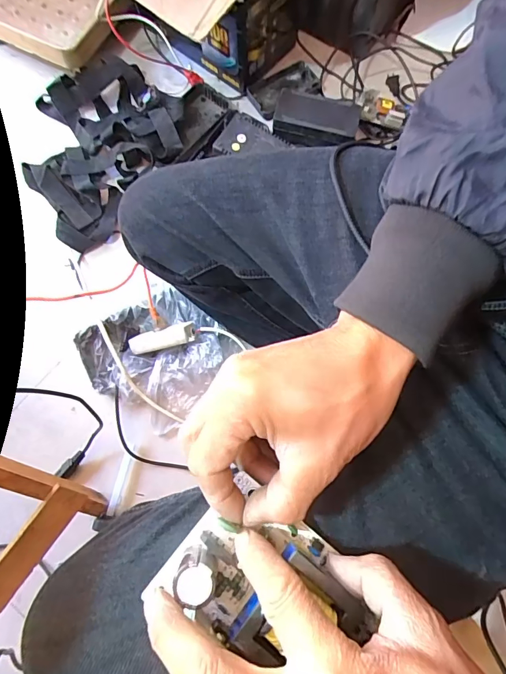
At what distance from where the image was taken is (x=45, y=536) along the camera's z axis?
60.7 cm

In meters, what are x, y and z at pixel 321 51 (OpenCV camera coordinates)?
(0.152, -0.635, 0.930)

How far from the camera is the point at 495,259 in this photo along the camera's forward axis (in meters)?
0.222

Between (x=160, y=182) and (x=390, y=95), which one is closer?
(x=160, y=182)

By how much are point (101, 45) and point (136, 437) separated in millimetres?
760

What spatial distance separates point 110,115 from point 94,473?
705 millimetres

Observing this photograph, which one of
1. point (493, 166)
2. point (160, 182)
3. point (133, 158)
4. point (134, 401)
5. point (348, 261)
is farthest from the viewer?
point (133, 158)

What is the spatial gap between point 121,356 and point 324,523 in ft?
1.764

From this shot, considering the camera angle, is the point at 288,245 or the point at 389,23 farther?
the point at 389,23

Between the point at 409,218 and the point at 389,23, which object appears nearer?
the point at 409,218

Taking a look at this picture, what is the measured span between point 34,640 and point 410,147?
14.01 inches

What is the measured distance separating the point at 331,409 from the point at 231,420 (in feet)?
0.165

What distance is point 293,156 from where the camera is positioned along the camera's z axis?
41.9 centimetres

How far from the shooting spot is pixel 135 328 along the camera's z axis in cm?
76.4

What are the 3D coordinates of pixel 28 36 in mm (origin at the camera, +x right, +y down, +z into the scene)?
(-429, -574, 798)

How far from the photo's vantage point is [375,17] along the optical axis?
841mm

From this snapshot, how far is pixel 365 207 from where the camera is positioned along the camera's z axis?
1.242ft

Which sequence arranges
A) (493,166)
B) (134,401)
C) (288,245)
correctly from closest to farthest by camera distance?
(493,166) < (288,245) < (134,401)

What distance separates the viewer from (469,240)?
217 mm

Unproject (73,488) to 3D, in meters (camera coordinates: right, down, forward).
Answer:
(-0.266, 0.224, 0.619)

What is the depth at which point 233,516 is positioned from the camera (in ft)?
0.774

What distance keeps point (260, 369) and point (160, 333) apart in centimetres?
52.6

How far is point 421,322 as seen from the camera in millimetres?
218
